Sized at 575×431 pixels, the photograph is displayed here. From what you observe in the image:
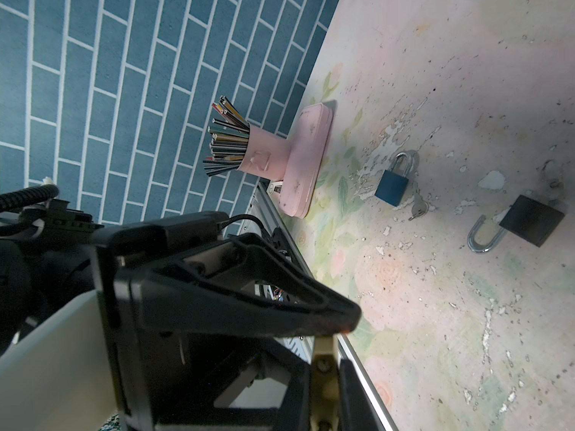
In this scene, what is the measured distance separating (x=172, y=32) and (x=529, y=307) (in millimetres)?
684

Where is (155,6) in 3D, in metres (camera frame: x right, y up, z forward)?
(-0.236, 0.359, 0.527)

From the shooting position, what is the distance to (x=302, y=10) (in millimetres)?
592

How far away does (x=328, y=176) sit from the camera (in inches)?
18.00

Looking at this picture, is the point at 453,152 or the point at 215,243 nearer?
the point at 215,243

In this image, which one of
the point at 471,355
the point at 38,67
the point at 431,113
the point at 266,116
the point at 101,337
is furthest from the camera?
the point at 266,116

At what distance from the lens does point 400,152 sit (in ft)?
1.02

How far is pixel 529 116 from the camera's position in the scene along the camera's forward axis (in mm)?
201

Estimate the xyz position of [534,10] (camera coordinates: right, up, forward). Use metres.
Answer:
(0.227, 0.178, 0.215)

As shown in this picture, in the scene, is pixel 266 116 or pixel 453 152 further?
pixel 266 116

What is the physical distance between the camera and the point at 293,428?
0.06 meters

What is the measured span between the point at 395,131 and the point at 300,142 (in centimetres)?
21.0

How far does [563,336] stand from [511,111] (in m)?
0.18

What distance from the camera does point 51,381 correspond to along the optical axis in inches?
3.72

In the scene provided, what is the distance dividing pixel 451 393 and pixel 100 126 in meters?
0.72

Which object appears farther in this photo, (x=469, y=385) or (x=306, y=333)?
(x=469, y=385)

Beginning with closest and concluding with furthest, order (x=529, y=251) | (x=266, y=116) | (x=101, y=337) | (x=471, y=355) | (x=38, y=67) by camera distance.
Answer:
(x=101, y=337), (x=529, y=251), (x=471, y=355), (x=38, y=67), (x=266, y=116)

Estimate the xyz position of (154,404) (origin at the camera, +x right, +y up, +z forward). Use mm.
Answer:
(-53, -72, 110)

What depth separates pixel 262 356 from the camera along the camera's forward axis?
0.462 feet

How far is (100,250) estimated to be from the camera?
0.11 m

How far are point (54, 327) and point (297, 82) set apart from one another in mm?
672

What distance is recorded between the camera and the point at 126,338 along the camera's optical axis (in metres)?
0.11

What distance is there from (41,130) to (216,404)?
66.7 centimetres
